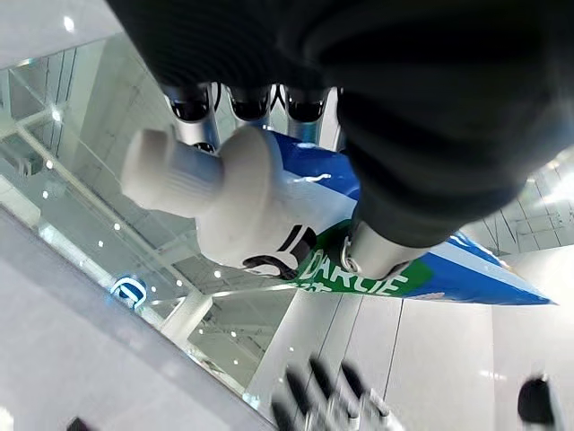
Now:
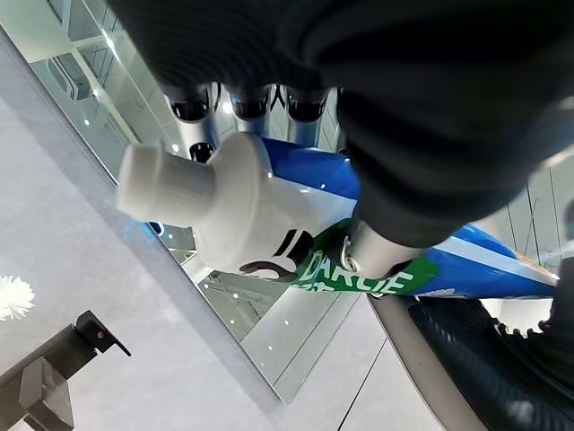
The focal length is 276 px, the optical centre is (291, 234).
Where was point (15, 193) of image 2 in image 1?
out of view
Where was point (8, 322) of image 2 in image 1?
out of view
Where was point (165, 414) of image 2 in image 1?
out of view
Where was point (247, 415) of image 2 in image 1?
out of view
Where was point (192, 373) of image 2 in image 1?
out of view
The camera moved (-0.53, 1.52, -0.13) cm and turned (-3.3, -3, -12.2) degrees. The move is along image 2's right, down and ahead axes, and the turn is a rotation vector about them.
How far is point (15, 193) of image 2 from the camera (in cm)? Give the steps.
Match in image 1: out of view, so can't triangulate
Depth ≈ 32.5 cm
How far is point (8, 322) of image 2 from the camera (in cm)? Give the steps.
Match in image 1: out of view, so can't triangulate
Depth ≈ 31.5 cm
